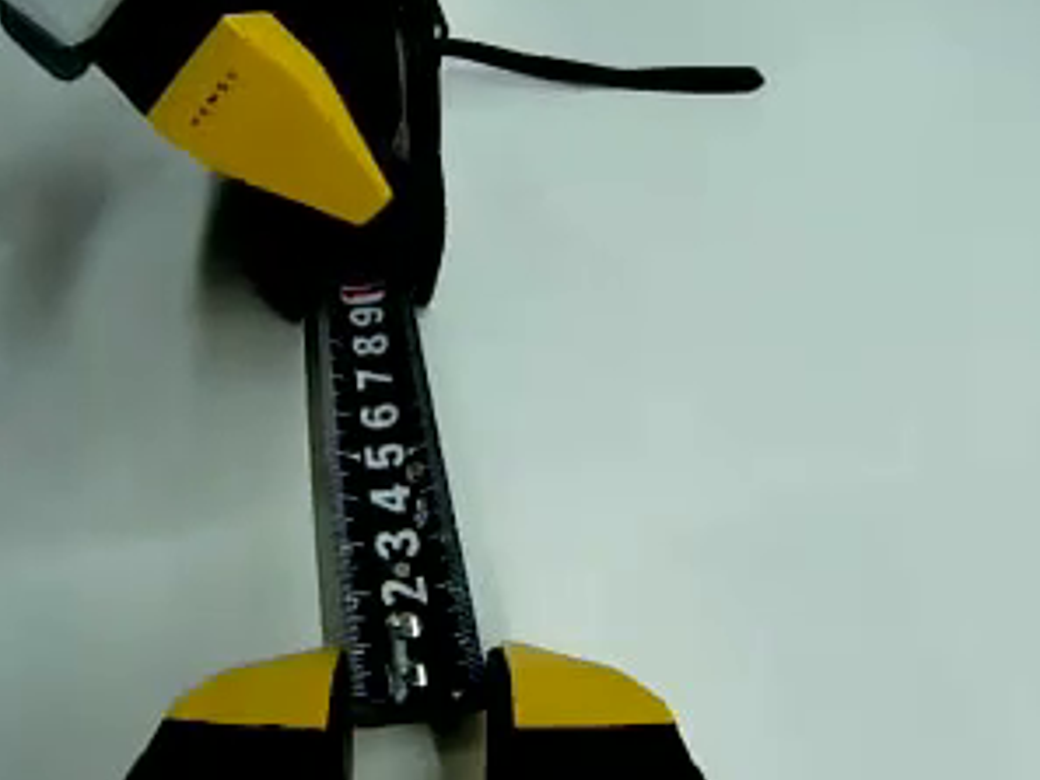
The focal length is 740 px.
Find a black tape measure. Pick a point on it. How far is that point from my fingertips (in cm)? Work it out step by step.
Where the fingertips would meet: at (446, 624), depth ≈ 12.5 cm
Black tape measure: at (400, 617), depth ≈ 11.5 cm
Forward = object depth - fingertip depth = 11.5 - 12.5 = -1.0 cm
Right of the fingertips ≈ -0.8 cm
Down from the fingertips ≈ -0.6 cm
Straight-line distance = √(forward² + right² + down²) = √((-1.0)² + (-0.8)² + (-0.6)²) = 1.4 cm
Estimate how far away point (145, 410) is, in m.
0.17
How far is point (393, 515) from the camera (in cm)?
12.9
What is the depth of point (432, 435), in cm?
14.7
